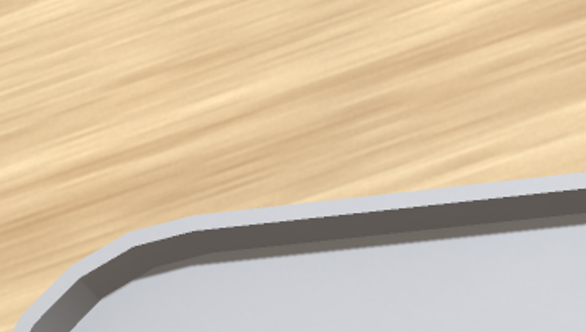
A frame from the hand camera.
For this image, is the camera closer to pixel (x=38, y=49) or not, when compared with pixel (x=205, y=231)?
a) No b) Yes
a
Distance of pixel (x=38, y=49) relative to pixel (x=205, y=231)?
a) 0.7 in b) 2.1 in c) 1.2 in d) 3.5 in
b
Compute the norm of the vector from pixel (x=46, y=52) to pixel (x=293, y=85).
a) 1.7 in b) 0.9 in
a
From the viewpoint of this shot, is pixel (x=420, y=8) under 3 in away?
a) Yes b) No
b
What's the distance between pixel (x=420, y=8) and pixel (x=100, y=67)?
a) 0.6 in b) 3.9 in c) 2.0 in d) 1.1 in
c
